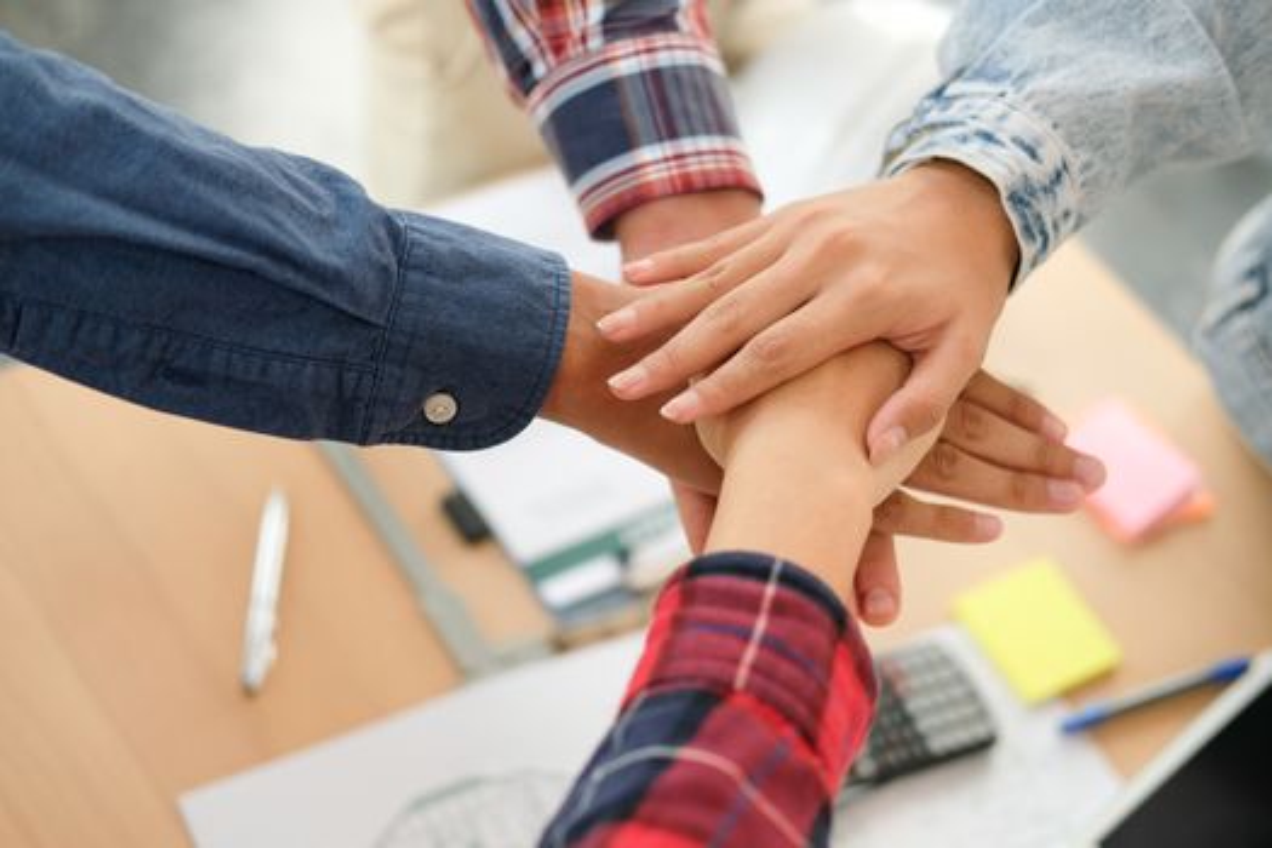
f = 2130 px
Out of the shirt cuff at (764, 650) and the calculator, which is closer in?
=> shirt cuff
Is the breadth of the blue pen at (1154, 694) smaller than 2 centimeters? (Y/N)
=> Y.
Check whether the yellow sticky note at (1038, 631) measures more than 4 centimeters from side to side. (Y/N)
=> Y.
